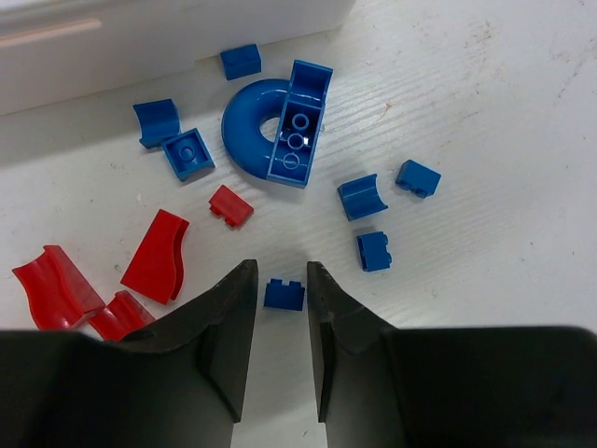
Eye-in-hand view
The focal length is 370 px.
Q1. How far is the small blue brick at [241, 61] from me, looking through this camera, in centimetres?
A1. That's 15 cm.

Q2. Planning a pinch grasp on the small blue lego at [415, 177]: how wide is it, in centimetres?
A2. I'd estimate 1 cm.

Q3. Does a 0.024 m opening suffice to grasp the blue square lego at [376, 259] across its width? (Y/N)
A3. Y.

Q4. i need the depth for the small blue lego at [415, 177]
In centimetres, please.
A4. Roughly 16 cm from the viewpoint.

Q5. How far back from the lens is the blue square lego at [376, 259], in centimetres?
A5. The blue square lego at [376, 259] sits about 15 cm away.

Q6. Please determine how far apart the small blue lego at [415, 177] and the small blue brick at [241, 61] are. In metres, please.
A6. 0.09 m or so.

